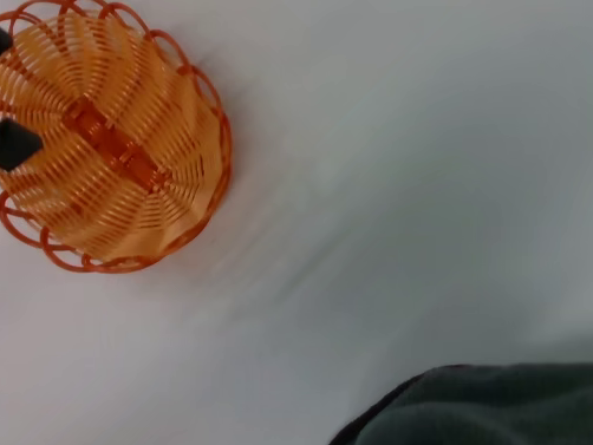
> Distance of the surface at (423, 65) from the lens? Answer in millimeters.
350 mm.
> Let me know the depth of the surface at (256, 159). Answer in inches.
14.1 in.
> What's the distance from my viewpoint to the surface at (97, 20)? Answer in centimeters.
32.3 cm.
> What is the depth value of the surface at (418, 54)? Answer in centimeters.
35.0 cm.
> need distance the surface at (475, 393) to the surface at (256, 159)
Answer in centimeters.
14.7 cm.
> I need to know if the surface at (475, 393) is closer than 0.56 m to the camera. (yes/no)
Yes.
